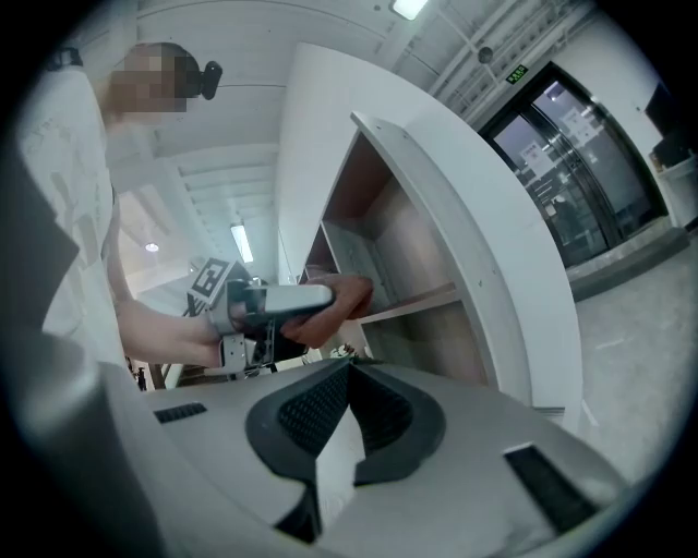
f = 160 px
I want to know how far pixel (389, 124) is from the camera. No need to be exact.

26 cm

what depth is pixel (286, 164) at
No need to be exact.

123 cm

Tell me the distance from the viewpoint to pixel (486, 245). No need to be exact.

21 cm

Identify the one closer to the camera: pixel (464, 159) or pixel (251, 207).

pixel (464, 159)

Camera-to-pixel (339, 208) range? No need to be exact.

41 cm

Compute the norm of the vector from pixel (486, 245) to pixel (286, 164). No need to be exact.

157 cm

Any idea how far pixel (339, 208) is from pixel (251, 207)? No need to be exact.

243 cm

For this image, determine the depth of pixel (235, 254). No need to be exact.

298 cm

